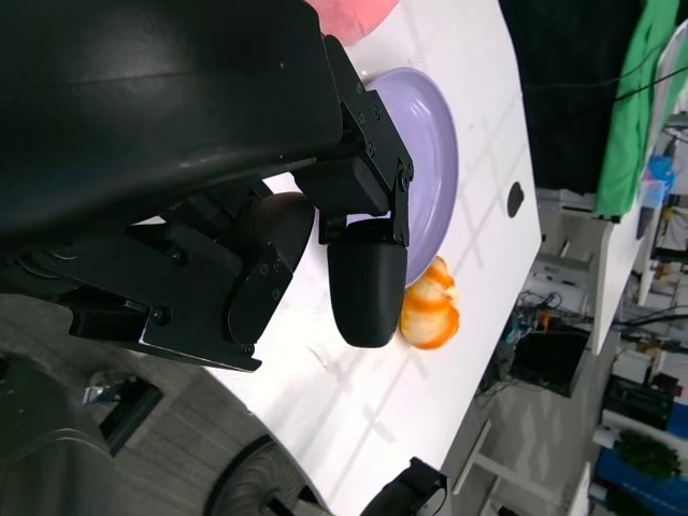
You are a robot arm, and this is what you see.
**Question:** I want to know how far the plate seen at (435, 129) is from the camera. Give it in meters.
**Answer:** 0.444 m

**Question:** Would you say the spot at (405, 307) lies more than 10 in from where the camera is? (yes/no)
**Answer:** yes

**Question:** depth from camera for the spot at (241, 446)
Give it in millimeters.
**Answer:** 1361 mm

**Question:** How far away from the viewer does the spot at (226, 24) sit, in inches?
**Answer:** 2.9 in

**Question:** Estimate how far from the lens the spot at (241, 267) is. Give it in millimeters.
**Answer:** 104 mm

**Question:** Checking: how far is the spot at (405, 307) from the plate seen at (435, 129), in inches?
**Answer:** 7.6 in

